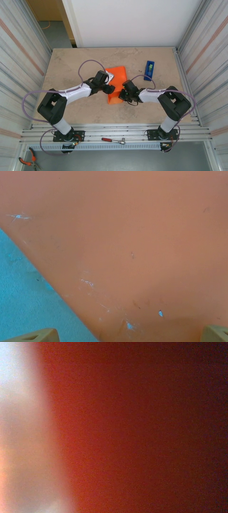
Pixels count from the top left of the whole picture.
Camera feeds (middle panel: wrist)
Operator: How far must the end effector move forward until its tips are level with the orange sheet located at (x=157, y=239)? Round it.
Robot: About 3 centimetres
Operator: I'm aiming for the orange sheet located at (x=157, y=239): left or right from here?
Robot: Right
